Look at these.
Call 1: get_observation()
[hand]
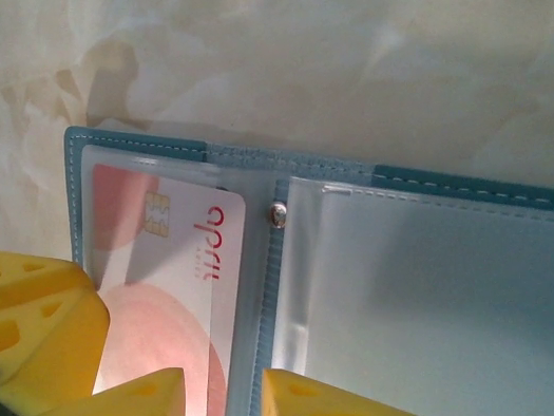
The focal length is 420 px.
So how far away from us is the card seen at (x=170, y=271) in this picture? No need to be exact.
0.11 m

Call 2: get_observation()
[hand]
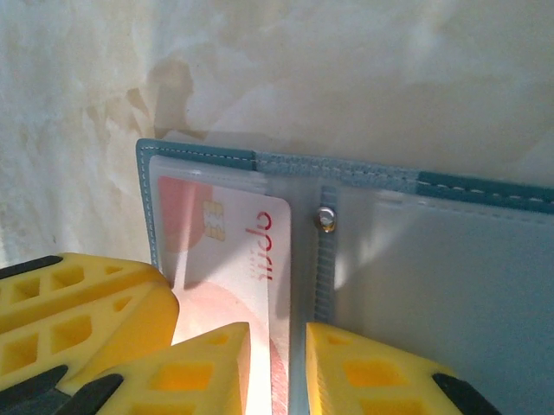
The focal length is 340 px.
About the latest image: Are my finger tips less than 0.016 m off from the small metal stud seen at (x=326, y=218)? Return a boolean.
False

